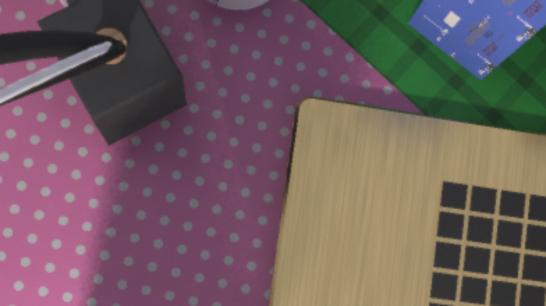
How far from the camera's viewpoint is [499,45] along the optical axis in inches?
20.07

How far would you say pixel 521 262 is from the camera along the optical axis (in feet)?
1.761

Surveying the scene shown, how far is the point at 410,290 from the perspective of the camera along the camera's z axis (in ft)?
1.736

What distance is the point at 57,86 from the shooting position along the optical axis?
549mm
